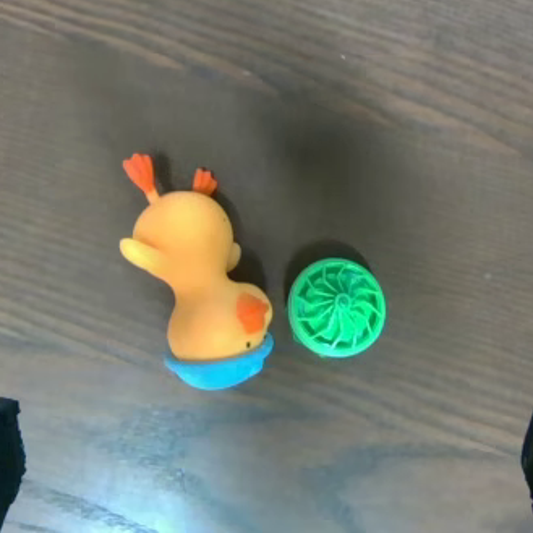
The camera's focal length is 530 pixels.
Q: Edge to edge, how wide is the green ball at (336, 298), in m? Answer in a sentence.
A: The span of the green ball at (336, 298) from edge to edge is 0.050 m.
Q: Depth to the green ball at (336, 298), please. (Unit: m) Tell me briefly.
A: The depth of the green ball at (336, 298) is 0.270 m.
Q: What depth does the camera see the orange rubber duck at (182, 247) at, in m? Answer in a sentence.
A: Looking through the camera, the orange rubber duck at (182, 247) is about 0.256 m away.
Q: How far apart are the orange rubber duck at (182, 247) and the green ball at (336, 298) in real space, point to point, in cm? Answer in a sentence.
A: The green ball at (336, 298) lies at a distance from the orange rubber duck at (182, 247) of about 8.2 cm.
